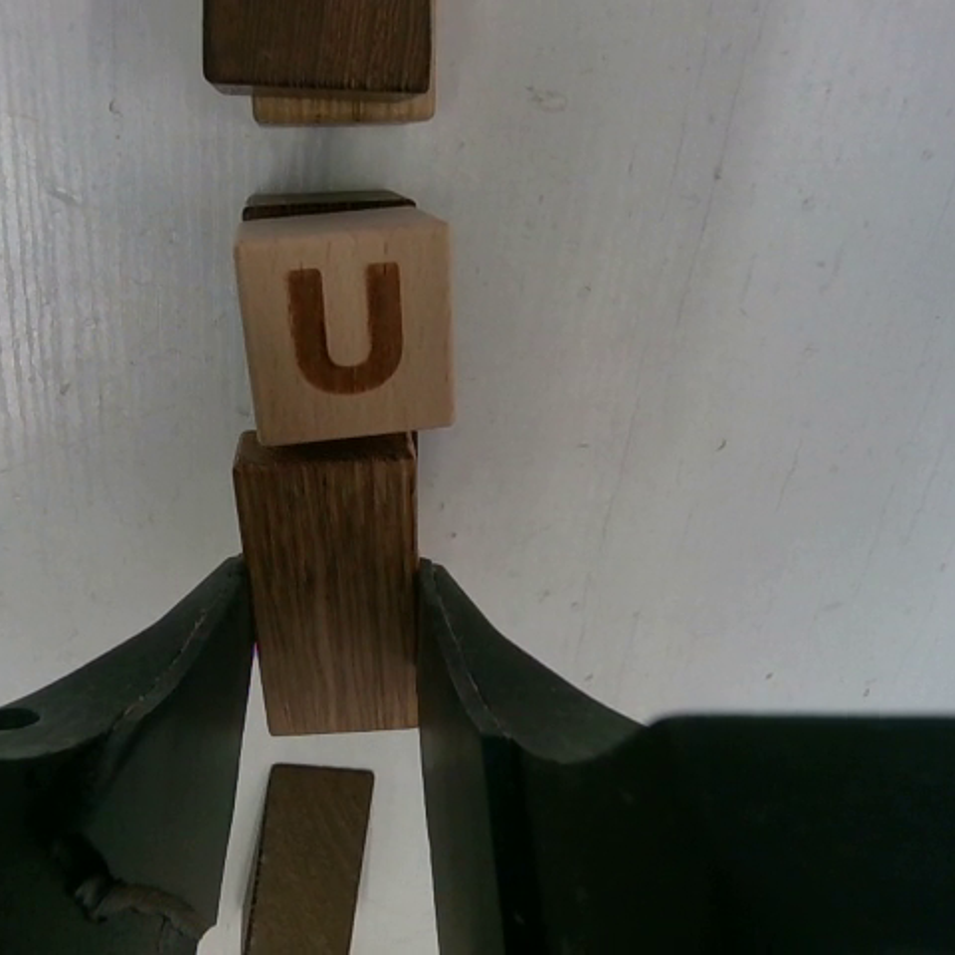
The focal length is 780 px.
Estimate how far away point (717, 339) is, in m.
0.18
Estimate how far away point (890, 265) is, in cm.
17.8
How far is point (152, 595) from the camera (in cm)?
19.0
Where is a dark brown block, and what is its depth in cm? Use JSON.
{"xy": [301, 906], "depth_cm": 21.7}
